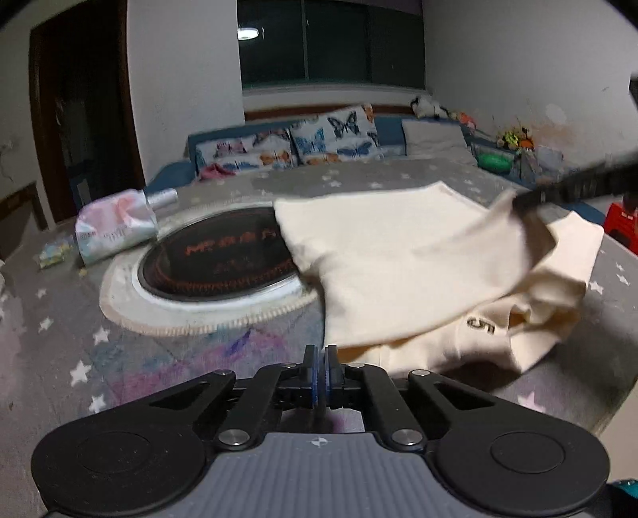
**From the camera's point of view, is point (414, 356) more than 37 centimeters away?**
no

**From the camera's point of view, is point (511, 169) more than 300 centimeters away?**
no

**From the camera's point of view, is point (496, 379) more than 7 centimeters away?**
yes

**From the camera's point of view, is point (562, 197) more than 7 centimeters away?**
yes

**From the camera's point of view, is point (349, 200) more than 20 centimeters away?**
yes

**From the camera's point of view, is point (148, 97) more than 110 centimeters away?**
yes

